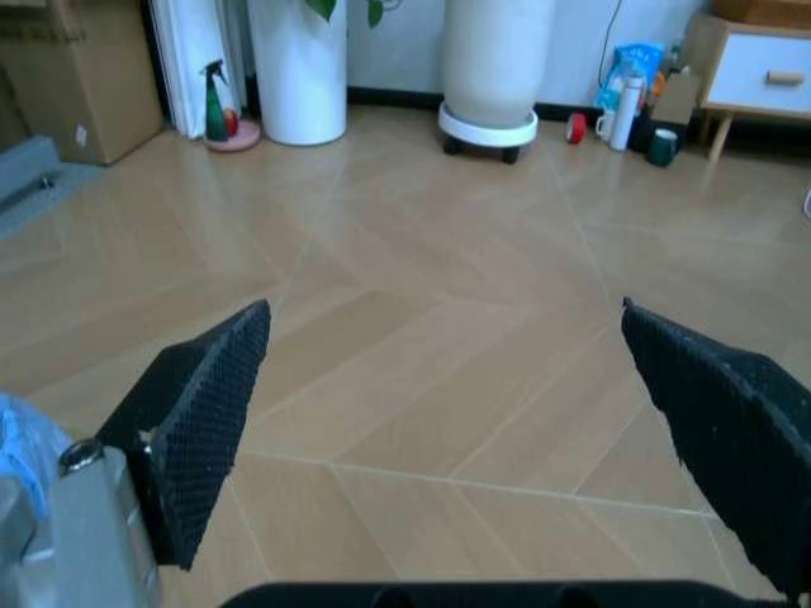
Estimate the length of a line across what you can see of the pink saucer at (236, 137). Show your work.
Real size ≈ 21.2 cm
Opposite edges: (213, 150), (259, 126)
Size in the image = √((259 − 213)² + (150 − 126)²) = 52 px
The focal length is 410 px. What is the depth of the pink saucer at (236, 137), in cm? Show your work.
Distance = focal length × real size ÷ size in the image = 410 × 21.2 ÷ 52 = 167.2 cm
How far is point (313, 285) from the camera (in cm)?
102.4
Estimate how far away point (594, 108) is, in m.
1.924
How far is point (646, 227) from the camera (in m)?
1.288
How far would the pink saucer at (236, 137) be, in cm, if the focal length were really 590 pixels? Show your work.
Distance = focal length × real size ÷ size in the image = 590 × 21.2 ÷ 52 = 240.5 cm
